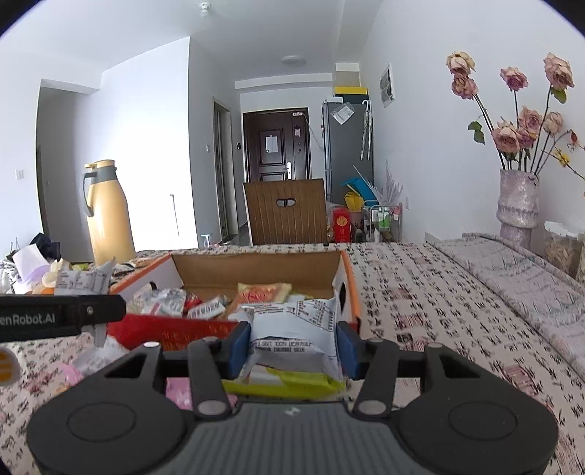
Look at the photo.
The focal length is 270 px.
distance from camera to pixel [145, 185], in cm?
About 261.4 centimeters from the camera.
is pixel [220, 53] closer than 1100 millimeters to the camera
No.
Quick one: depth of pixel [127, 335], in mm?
Estimated at 276 millimeters.
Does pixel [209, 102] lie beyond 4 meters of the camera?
No.
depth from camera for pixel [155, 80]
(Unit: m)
Pixel [155, 80] sits about 2.216 meters away.
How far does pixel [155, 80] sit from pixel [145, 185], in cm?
Around 123.0 centimeters, point to point.
